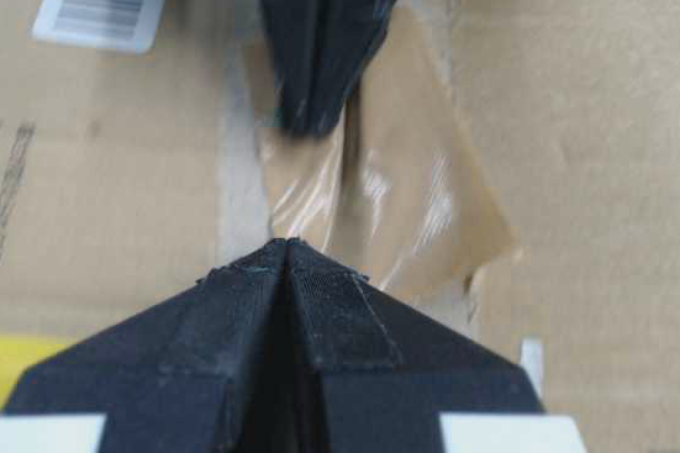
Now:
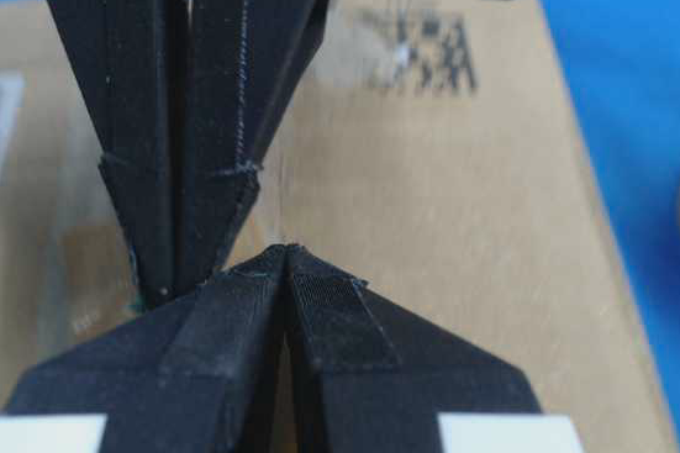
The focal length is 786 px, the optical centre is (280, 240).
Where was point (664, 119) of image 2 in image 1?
out of view
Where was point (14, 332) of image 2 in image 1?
[184, 27]
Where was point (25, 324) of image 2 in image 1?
[196, 20]
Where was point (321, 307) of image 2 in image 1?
on the gripper
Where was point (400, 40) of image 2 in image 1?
out of view
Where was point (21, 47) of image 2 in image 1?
out of view
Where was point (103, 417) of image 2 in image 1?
on the gripper
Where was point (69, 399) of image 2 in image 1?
on the gripper
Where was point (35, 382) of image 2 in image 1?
on the gripper
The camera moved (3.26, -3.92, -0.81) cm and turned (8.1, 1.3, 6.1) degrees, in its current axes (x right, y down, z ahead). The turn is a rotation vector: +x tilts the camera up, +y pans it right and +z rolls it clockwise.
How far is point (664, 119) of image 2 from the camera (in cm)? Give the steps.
Same point in image 1: out of view, so can't triangulate
Depth by eye ≈ 34.1 cm
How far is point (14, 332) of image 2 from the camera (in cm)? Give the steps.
Same point in image 1: (184, 27)
Lens distortion: small
Corrected for the turn = (184, 27) rotated by (-8.1, -1.3, -6.1) degrees = (153, 154)
Parallax in y = 154 - 332 = -178 px
Pixels from centre = 154 - 240 = -86 px
Depth = (focal length × move down - pixels from centre × move ahead) / parallax = (786 × (-3.92) - (-86) × (-0.81)) / (-178) = (-3081.12 - 69.66) / (-178) = -3150.78 / (-178) = 17.7 cm
